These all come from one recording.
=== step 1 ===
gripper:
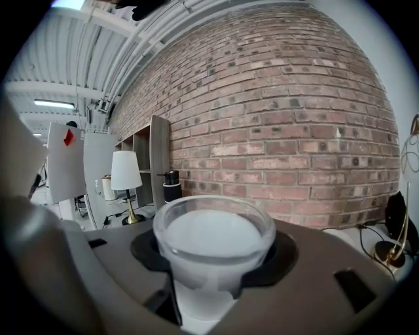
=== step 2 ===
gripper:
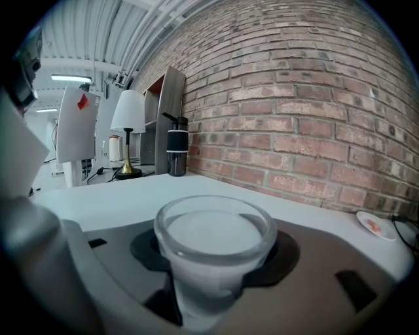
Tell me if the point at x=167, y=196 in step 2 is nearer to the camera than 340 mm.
Yes.

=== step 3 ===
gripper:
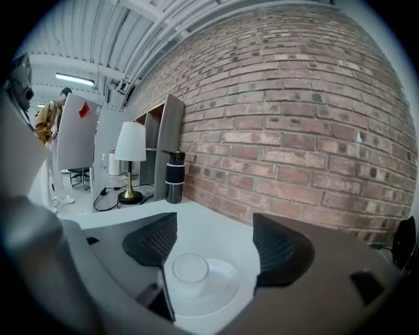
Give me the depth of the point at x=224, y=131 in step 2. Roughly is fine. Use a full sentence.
Seen from the camera, the point at x=224, y=131 in step 2 lies at a depth of 374 mm.

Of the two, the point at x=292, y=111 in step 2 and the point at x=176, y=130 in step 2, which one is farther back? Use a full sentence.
Of the point at x=292, y=111 in step 2 and the point at x=176, y=130 in step 2, the more distant from the viewpoint is the point at x=176, y=130 in step 2.

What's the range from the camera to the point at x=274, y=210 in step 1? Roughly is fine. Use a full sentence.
The distance between the camera and the point at x=274, y=210 in step 1 comes out to 339 mm.

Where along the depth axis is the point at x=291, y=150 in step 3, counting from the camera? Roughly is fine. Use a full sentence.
The camera sees the point at x=291, y=150 in step 3 at a depth of 279 mm.

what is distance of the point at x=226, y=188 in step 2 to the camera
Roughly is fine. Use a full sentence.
The point at x=226, y=188 in step 2 appears at a camera distance of 337 mm.

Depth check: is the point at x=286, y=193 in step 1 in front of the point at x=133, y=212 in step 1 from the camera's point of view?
Yes.

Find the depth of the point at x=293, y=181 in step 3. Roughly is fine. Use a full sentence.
The estimated depth of the point at x=293, y=181 in step 3 from the camera is 274 mm.

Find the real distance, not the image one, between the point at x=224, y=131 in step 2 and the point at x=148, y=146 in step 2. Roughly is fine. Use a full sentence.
The vector from the point at x=224, y=131 in step 2 to the point at x=148, y=146 in step 2 has a length of 533 mm.

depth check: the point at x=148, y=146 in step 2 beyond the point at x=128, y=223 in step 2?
Yes.

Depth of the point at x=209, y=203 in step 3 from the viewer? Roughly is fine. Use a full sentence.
From where the picture was taken, the point at x=209, y=203 in step 3 is about 464 mm away.

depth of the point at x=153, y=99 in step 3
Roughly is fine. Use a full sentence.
The photo places the point at x=153, y=99 in step 3 at a depth of 933 mm.

